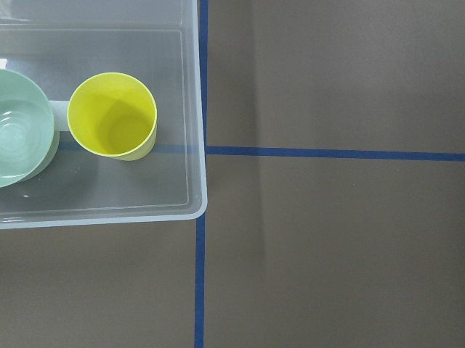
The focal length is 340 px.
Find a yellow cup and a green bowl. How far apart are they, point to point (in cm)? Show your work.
Yellow cup: pixel (112, 116), depth ≈ 36.7 cm
Green bowl: pixel (21, 138), depth ≈ 36.3 cm
Offset in the image plane ≈ 10.1 cm
Depth offset = 36.7 − 36.3 = 0.4 cm
Distance = √(offset in the image plane² + depth offset²) = √(10.1² + 0.4²) = 10.1 cm
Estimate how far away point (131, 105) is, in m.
0.358
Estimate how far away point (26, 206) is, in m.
0.357
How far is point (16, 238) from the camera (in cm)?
35.2
